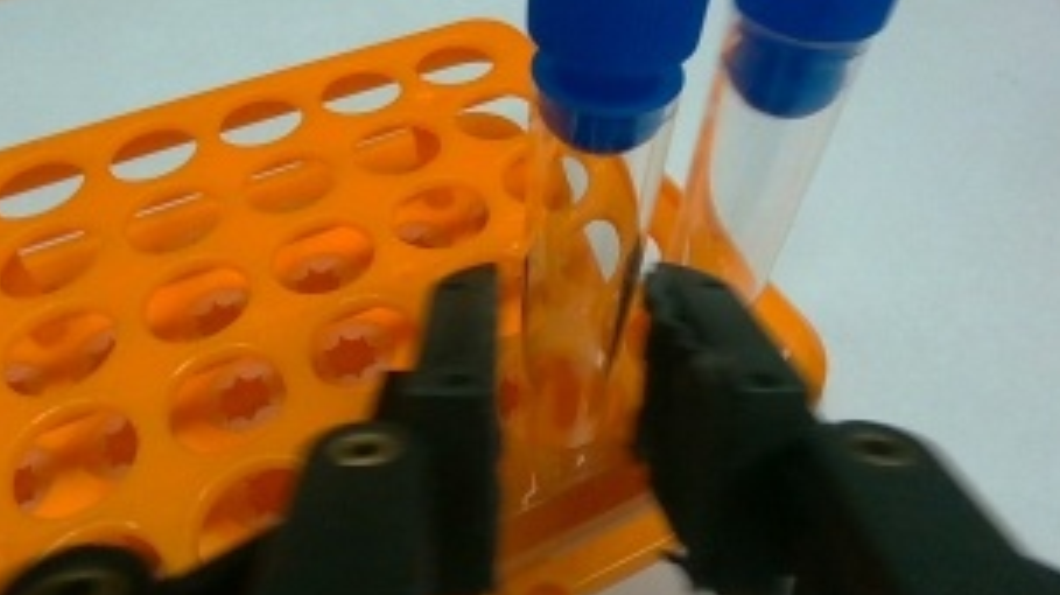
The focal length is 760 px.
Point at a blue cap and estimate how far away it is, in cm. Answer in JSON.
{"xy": [613, 50], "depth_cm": 5.3}
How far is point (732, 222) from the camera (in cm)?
8.3
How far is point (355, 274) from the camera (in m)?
0.14
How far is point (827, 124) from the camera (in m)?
0.08
